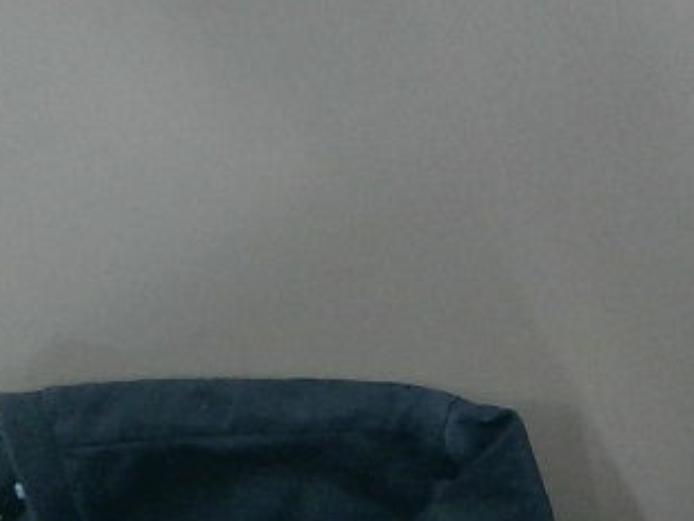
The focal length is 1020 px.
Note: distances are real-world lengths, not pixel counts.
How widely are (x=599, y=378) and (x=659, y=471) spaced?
0.03 metres

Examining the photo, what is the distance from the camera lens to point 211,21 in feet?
0.99

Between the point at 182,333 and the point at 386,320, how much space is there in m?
0.07

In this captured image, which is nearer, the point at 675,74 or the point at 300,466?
the point at 675,74

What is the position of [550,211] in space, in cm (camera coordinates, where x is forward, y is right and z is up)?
(27.9, 5.6, 1.3)

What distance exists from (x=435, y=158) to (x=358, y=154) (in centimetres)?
2.3

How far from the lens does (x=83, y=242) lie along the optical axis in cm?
33.2

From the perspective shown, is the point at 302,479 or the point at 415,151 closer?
the point at 415,151

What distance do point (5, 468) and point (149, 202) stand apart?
0.341ft

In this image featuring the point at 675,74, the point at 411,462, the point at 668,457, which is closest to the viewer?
the point at 675,74

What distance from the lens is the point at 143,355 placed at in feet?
1.09

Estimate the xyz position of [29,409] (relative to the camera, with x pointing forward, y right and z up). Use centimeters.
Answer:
(34.1, -9.8, -4.6)

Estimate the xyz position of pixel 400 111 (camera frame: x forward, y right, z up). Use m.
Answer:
(0.288, 0.015, 0.042)

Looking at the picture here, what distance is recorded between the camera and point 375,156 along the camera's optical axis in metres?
0.29

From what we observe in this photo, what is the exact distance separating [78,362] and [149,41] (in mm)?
106

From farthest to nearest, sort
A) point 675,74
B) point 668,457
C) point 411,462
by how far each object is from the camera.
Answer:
point 411,462
point 668,457
point 675,74

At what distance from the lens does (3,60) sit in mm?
328

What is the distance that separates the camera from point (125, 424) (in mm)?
334

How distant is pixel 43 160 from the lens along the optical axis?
0.33 meters

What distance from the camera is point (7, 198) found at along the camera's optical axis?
0.34m

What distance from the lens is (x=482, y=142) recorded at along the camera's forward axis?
28.2 centimetres

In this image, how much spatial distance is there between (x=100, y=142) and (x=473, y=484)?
15.1 centimetres

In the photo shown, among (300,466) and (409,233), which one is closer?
(409,233)
